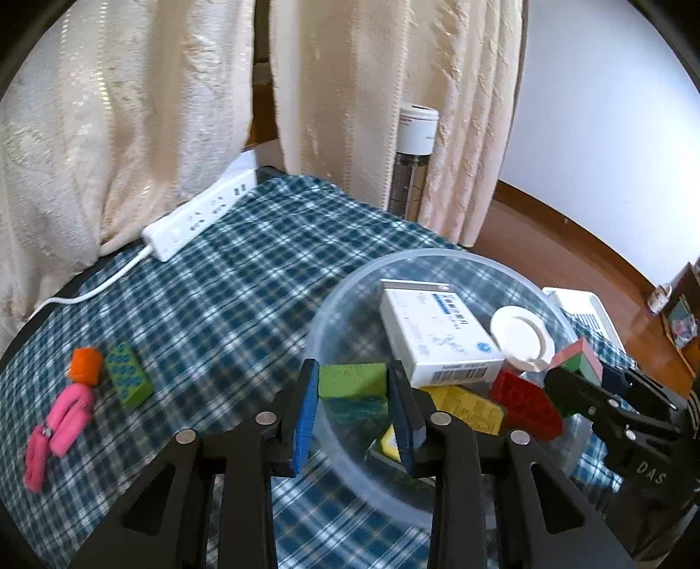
**Question:** the red brick at <525, 402> or the white lid at <520, 339> nearer to camera
**Answer:** red brick

**Question:** farther from camera: the green dotted block at <352, 380> or the yellow packet at <468, 407>?
**Answer:** yellow packet

**Question:** Work out how far the white power strip at <199, 221> is from the camera's viewpoint. [m] Just the number.
**Answer:** 0.299

**Question:** Do you think pixel <558, 266> or the white box at <437, 332> is closer to the camera?
**Answer:** white box at <437, 332>

